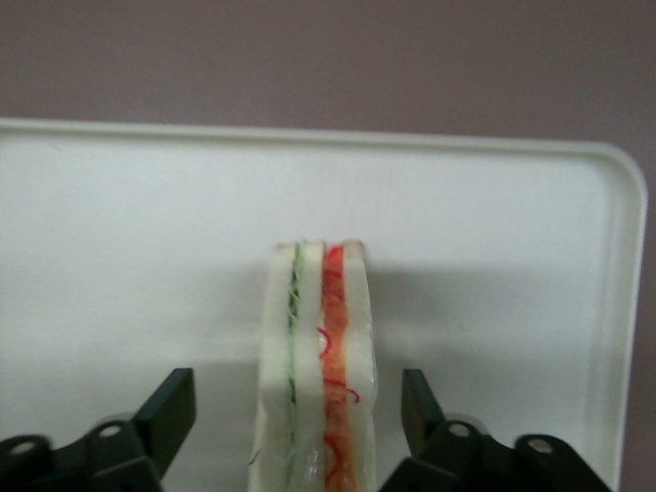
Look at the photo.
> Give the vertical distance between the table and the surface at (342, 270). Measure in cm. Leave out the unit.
3.2
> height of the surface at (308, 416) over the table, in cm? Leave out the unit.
6.9
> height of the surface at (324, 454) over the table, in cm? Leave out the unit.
6.9
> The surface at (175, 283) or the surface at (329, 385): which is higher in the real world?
surface at (329, 385)
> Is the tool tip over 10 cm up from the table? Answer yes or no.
no
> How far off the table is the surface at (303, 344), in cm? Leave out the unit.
5.8
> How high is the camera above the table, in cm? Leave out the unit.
21.8
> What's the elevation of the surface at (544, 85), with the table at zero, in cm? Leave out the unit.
0.0
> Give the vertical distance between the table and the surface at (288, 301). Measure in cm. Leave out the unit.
4.3
